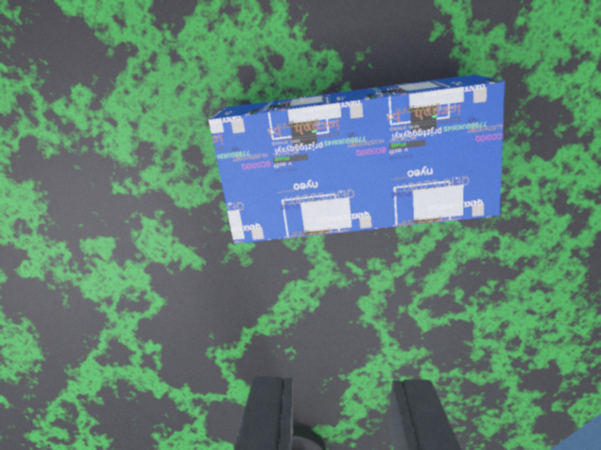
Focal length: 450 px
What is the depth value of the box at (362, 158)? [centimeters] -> 39.0 cm
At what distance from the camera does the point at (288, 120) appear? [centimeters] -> 38.0 cm
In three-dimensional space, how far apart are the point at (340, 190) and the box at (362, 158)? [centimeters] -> 3.4 cm
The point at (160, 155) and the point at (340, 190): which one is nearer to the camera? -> The point at (340, 190)
